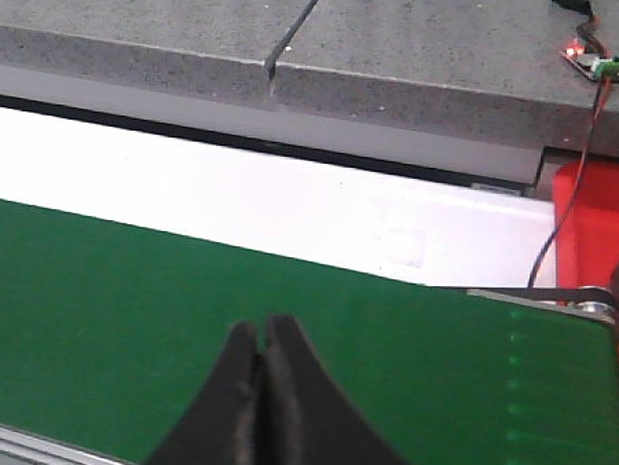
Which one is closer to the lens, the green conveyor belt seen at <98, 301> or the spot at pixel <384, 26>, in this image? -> the green conveyor belt seen at <98, 301>
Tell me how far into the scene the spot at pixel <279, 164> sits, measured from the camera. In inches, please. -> 23.7 inches
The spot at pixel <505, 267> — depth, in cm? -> 51.2 centimeters
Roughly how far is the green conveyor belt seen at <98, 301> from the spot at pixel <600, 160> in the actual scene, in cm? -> 38.5 centimeters
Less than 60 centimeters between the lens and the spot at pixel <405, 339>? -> yep
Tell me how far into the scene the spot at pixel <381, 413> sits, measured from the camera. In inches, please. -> 13.0 inches
